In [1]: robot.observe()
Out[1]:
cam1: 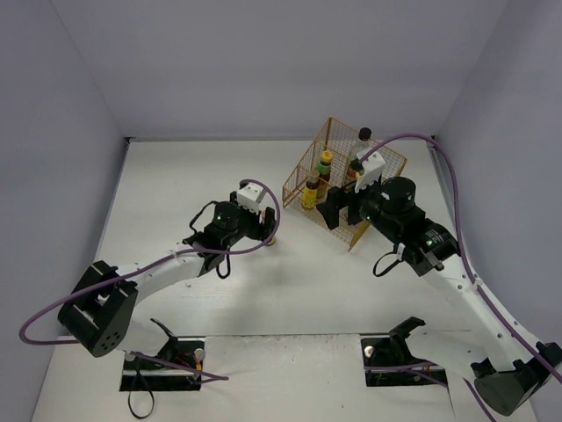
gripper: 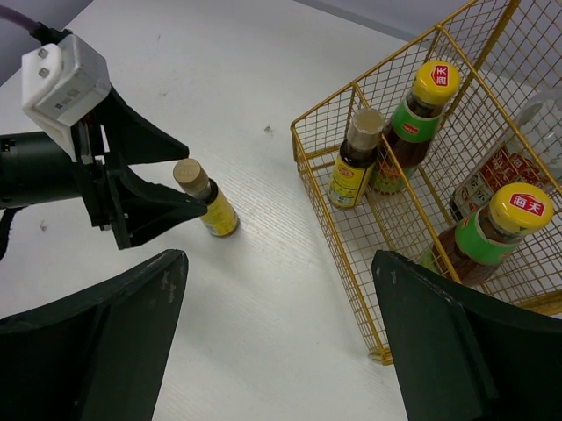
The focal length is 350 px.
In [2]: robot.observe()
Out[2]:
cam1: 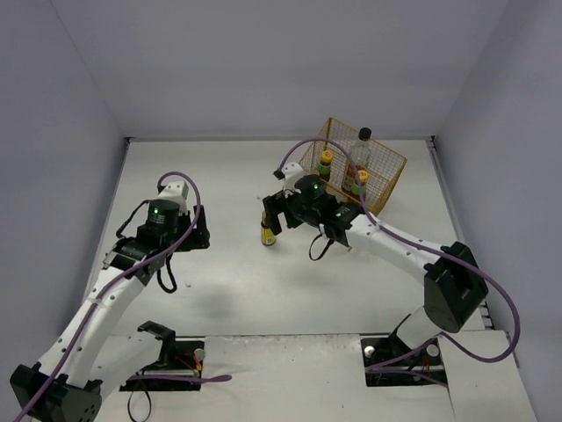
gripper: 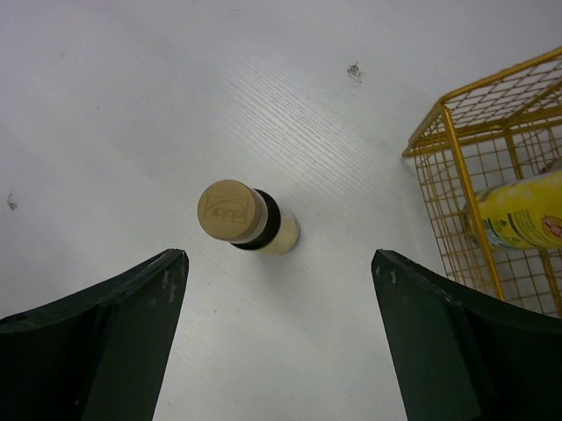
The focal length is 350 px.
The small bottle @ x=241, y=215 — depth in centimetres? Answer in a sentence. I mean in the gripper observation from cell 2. The estimated depth of the small bottle @ x=241, y=215 from the camera is 15.5 centimeters.
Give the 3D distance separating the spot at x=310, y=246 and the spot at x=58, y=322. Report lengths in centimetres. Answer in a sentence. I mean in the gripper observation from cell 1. The vector from the spot at x=310, y=246 to the spot at x=58, y=322 has a length of 38.6 centimeters.
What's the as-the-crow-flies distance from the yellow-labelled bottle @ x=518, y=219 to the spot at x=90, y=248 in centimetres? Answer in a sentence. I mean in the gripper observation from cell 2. The estimated distance from the spot at x=90, y=248 to the yellow-labelled bottle @ x=518, y=219 is 33.7 centimeters.
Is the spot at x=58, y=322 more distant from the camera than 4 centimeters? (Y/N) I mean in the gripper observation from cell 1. Y
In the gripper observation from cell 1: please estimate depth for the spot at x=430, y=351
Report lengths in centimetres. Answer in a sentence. The spot at x=430, y=351 is at a depth of 9.2 centimeters.
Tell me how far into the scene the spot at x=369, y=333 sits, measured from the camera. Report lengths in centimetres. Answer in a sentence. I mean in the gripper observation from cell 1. Seen from the camera, the spot at x=369, y=333 lies at a depth of 37.9 centimeters.
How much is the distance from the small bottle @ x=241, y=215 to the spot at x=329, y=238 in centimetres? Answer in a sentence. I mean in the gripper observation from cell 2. Measured point to point, the small bottle @ x=241, y=215 and the spot at x=329, y=238 are 15.4 centimeters apart.
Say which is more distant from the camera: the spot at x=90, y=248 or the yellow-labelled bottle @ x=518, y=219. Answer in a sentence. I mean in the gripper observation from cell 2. Between the spot at x=90, y=248 and the yellow-labelled bottle @ x=518, y=219, the one lying at greater depth is the spot at x=90, y=248.
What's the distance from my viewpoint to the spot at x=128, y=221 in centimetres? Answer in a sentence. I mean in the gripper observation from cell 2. Measured from the camera, the spot at x=128, y=221 is 32.1 centimeters away.
